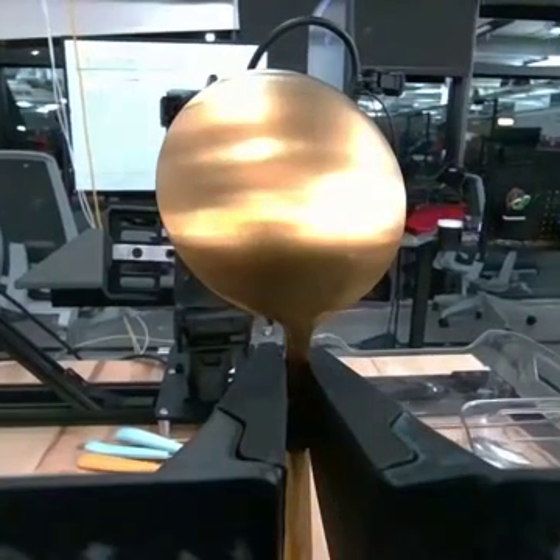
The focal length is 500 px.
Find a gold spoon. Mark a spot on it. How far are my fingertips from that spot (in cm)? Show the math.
Where the fingertips would meet: at (306, 364), depth ≈ 10.9 cm
Gold spoon: at (283, 199), depth ≈ 9.1 cm
Ahead = object depth - fingertip depth = 9.1 - 10.9 = -1.8 cm
Right of the fingertips ≈ -0.6 cm
Down from the fingertips ≈ -3.3 cm
Straight-line distance = √(ahead² + right² + down²) = √((-1.8)² + (-0.6)² + (-3.3)²) = 3.8 cm
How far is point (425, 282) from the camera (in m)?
2.75
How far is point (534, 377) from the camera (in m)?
0.55
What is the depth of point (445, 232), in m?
2.25
